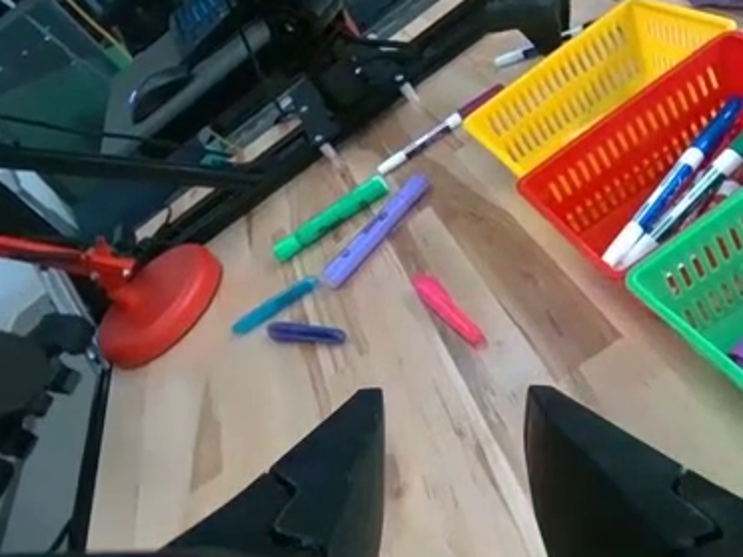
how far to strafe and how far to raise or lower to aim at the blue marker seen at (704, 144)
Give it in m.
Jog 0.165m right and 0.010m up.

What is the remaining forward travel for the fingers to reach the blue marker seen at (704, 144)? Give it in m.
Looks like 0.283m.

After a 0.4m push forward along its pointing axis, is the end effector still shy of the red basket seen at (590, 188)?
no

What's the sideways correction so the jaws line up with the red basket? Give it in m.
Looks like 0.106m right.

